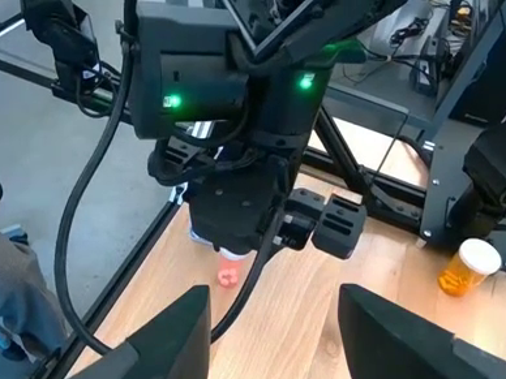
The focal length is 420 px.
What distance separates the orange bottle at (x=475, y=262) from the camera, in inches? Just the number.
18.8
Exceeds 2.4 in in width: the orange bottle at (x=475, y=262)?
nope
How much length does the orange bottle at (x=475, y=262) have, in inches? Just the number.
3.0
